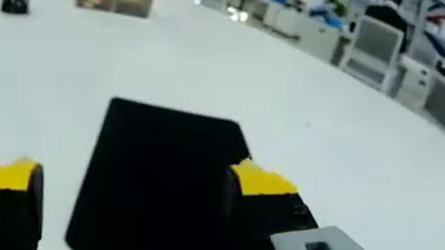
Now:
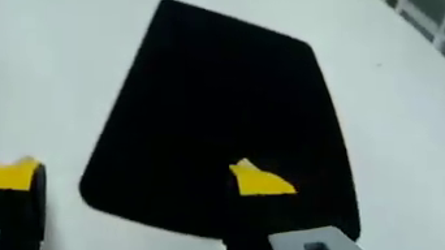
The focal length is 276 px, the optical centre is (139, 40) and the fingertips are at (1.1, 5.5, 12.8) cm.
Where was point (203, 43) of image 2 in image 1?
[146, 136]
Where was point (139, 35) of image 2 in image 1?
[95, 136]
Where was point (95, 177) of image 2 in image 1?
[76, 232]
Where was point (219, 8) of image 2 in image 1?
[160, 102]
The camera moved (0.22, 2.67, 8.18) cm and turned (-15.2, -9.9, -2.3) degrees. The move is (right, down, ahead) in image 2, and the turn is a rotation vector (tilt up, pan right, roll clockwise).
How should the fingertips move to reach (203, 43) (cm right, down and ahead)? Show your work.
Match in image 1: (146, 136)
Lens distortion: too large to triangulate
Estimated depth ≈ 27.0 cm
Right of the camera ≈ 6.4 cm
Down from the camera ≈ 0.4 cm
From the fingertips = (right, down, depth) - fingertips = (6.4, 0.4, 27.0) - (1.1, 5.5, 12.8) = (5.3, -5.1, 14.2) cm
Is that point where the fingertips would close? no
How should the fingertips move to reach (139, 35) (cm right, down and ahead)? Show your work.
Match in image 1: (95, 136)
Lens distortion: too large to triangulate
Estimated depth ≈ 26.5 cm
Right of the camera = (x - centre x) * depth / focal length = (139 - 139) * 26.5 / 276 = 0.0 cm
Down from the camera = (y - centre y) * depth / focal length = (35 - 40) * 26.5 / 276 = -0.5 cm
From the fingertips = (right, down, depth) - fingertips = (0.0, -0.5, 26.5) - (1.1, 5.5, 12.8) = (-1.1, -6.0, 13.7) cm
Is that point where the fingertips would close? no
